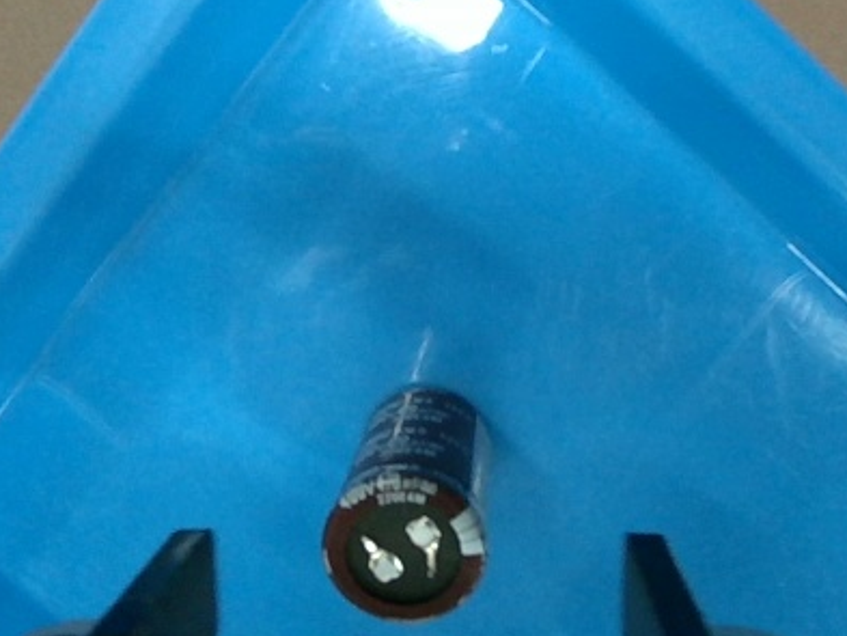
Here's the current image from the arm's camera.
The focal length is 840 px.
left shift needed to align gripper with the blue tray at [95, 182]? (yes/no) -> Yes.
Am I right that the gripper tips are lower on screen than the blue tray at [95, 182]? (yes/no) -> Yes.
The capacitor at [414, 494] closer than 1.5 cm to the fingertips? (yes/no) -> No.
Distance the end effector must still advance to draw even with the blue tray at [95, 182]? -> 0.014 m.
